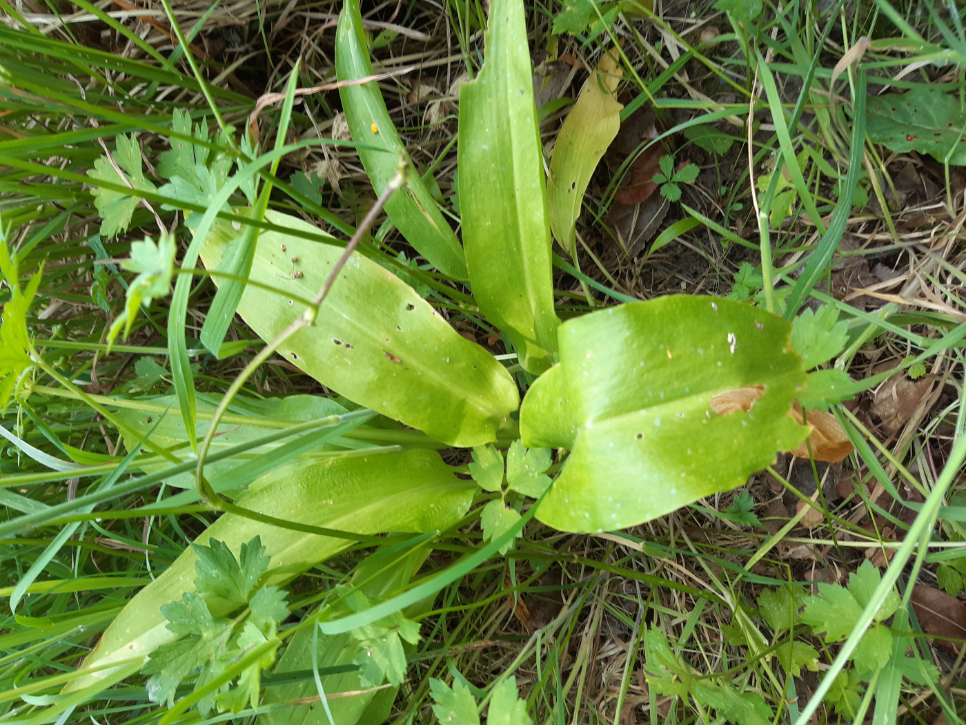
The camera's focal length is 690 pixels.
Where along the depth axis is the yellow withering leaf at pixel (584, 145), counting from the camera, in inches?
12.8 inches
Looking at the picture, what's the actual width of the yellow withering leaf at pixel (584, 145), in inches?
0.9 inches
